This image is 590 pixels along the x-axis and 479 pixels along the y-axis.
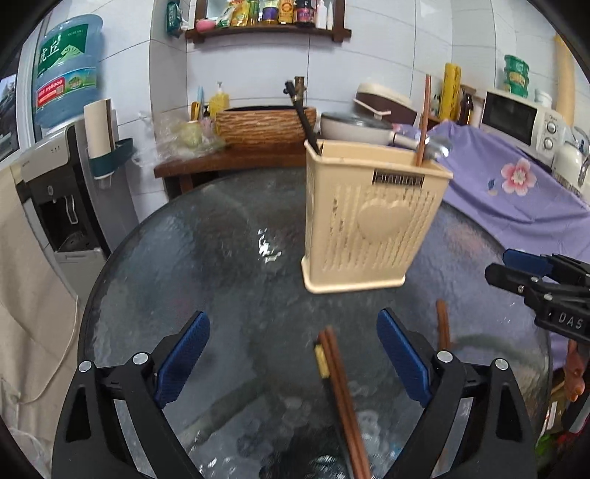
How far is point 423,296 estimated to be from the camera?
10.15 inches

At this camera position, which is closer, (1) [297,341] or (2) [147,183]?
(1) [297,341]

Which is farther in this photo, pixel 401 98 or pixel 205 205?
pixel 401 98

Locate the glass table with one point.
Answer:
(207, 258)

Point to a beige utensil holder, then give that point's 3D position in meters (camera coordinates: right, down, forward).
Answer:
(372, 217), at (0.072, -0.027, 0.198)

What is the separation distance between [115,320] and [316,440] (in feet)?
0.84

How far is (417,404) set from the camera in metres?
0.15

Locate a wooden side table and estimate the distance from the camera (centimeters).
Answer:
[229,162], 66.3 centimeters

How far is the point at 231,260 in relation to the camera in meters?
0.30

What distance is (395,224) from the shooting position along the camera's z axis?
20.5 cm

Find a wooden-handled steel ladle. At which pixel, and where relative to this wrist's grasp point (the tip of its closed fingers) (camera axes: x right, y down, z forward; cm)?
(424, 118), offset (15.1, -18.5, 6.9)

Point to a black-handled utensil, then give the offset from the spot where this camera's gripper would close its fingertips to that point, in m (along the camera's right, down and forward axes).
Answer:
(301, 111), offset (0.006, -0.169, 0.062)

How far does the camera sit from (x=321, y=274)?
9.69 inches

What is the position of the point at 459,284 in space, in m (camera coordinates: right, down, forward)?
(0.248, 0.055, 0.273)

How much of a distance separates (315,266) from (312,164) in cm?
10.8

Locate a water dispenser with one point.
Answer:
(55, 177)

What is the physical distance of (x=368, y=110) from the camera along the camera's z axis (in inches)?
29.92

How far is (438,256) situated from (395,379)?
9.21 inches

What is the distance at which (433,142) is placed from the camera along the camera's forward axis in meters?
0.21

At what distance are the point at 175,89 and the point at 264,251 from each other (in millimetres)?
902

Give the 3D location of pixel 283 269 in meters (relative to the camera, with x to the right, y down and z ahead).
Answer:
(-0.015, 0.027, 0.291)

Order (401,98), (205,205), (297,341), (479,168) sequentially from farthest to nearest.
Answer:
(401,98), (479,168), (205,205), (297,341)

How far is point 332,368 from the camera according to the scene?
183 mm
